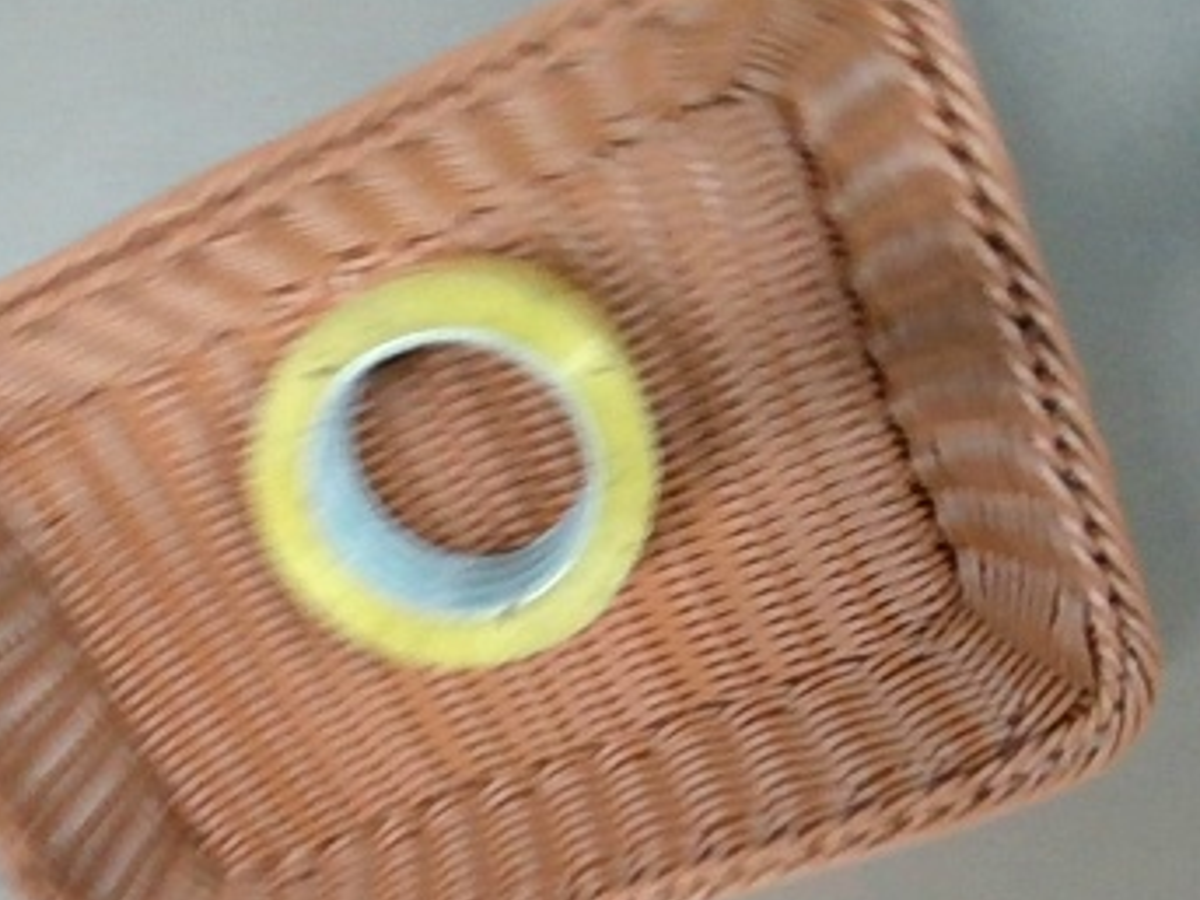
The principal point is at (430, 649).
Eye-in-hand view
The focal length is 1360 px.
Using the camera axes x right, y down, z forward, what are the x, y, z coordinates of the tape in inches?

(-0.4, -0.6, 15.7)

